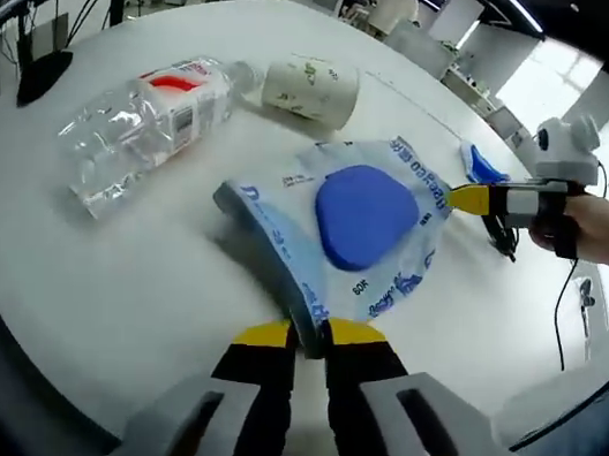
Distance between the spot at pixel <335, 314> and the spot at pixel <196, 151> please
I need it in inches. about 5.7 in
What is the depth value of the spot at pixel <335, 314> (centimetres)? about 13.1 cm
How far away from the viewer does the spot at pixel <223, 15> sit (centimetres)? about 34.3 cm
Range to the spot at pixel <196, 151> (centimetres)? about 15.9 cm
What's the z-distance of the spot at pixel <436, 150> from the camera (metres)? about 0.323 m
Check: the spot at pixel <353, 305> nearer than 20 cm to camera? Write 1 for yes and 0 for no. 1
